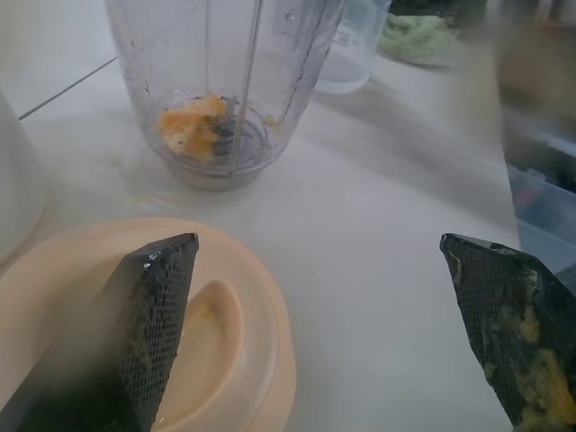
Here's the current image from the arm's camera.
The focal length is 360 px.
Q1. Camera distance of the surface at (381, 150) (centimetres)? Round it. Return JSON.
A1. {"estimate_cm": 31}

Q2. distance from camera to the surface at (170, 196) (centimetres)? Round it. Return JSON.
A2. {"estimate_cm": 23}

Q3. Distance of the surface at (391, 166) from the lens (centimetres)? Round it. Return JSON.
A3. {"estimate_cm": 30}

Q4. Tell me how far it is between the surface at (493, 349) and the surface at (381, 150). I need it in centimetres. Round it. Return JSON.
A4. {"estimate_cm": 25}

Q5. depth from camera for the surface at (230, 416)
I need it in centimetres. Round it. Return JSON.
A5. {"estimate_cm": 13}

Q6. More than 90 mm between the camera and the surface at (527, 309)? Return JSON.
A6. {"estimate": false}

